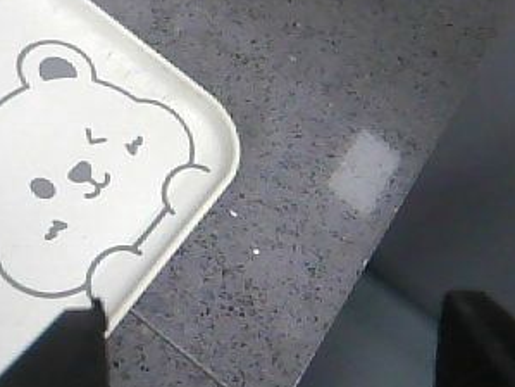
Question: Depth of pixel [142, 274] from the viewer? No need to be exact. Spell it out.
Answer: three hundred fifty-two millimetres

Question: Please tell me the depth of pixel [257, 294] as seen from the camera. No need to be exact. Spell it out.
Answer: three hundred seventy-four millimetres

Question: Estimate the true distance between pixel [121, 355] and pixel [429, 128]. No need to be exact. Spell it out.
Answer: two hundred twenty-one millimetres

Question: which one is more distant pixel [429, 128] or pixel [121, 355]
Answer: pixel [429, 128]

